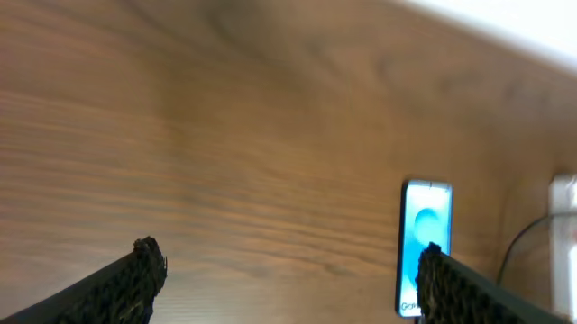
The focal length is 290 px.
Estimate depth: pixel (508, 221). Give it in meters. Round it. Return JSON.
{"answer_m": 0.44}

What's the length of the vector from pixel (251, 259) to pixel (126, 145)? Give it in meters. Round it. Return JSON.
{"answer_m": 0.15}

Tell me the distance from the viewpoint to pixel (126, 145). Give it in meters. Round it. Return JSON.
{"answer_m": 0.25}

